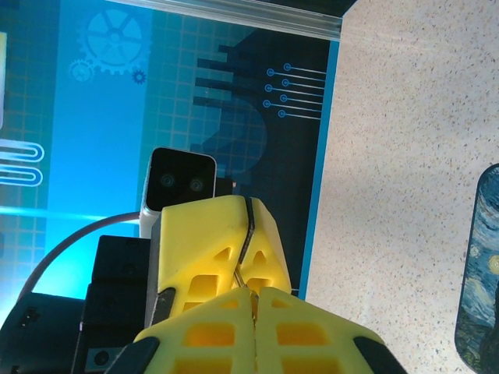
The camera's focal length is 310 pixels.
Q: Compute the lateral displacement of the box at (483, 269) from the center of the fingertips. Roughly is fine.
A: Approximately 14 cm to the right.
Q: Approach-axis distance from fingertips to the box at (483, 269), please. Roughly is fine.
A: 8 cm more.
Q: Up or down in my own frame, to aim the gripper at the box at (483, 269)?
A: You'd move down.
